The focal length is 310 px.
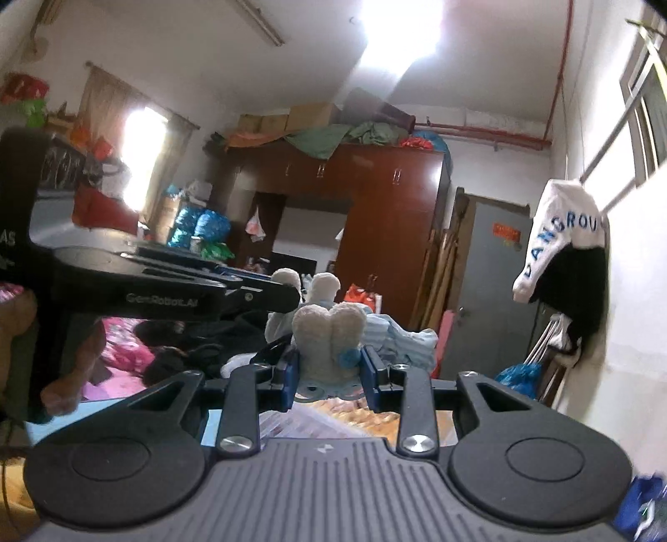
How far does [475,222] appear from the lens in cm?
258.9

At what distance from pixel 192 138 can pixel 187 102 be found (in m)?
0.512

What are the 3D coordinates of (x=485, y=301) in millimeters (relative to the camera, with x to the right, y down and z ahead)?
(1359, 197, 2491)

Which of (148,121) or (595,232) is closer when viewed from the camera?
(595,232)

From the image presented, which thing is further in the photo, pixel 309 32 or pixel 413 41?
pixel 309 32

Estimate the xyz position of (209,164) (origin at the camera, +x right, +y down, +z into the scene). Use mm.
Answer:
(-1603, -1530, 3730)

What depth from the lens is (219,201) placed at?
3.555 m

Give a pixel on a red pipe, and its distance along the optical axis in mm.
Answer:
(492, 133), 2650 mm

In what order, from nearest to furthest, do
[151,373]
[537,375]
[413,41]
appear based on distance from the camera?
[151,373]
[537,375]
[413,41]

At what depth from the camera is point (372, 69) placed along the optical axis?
106.25 inches

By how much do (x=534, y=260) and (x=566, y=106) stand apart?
1.750 meters

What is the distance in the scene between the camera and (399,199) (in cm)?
260.0

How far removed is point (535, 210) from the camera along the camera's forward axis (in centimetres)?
253.2

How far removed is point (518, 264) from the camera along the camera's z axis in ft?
7.876

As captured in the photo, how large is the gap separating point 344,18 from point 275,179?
185.2cm

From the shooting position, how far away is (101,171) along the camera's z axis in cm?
227.0

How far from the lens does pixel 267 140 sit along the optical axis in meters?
3.311

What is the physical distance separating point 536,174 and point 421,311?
6.185 ft
